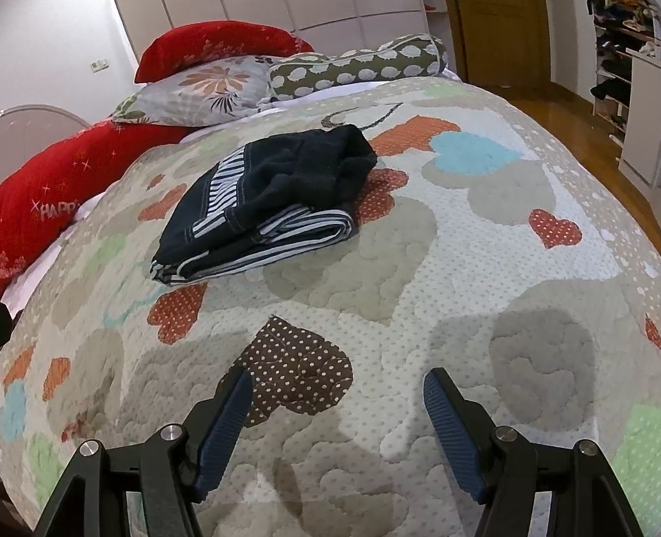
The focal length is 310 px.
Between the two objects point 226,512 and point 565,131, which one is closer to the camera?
point 226,512

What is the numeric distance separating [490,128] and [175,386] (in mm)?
391

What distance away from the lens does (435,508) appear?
90 millimetres

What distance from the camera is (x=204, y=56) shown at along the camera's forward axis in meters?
0.683

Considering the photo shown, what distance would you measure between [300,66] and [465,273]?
0.649 m

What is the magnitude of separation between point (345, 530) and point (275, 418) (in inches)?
2.60

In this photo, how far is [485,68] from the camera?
2042 millimetres

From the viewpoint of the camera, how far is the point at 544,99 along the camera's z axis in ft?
6.286

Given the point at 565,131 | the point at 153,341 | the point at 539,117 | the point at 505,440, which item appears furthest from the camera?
the point at 539,117

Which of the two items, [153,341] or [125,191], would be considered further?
[125,191]

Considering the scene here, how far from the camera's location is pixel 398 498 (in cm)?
9.7

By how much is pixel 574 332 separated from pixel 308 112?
537mm

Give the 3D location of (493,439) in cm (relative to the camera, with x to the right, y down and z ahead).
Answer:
(4.4, 4.6, 6.5)

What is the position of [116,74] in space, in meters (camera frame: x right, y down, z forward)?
(-1.590, -1.490, 1.518)

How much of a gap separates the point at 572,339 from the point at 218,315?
22.6 cm

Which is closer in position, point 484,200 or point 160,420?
point 160,420

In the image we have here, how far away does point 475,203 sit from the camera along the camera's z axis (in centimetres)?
21.8

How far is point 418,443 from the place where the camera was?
0.113m

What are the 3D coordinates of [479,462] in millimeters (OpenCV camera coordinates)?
(39, 49, 60)

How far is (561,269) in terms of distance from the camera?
0.514 ft

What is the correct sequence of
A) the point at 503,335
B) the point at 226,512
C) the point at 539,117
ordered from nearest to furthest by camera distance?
1. the point at 226,512
2. the point at 503,335
3. the point at 539,117

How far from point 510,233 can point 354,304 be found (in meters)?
0.123

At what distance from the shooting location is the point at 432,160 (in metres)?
0.275
